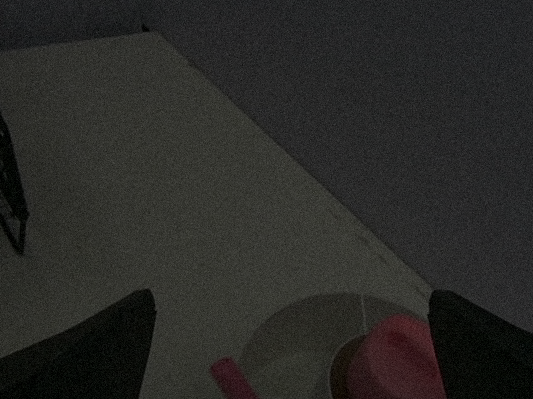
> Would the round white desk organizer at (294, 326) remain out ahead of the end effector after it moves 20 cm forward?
No.
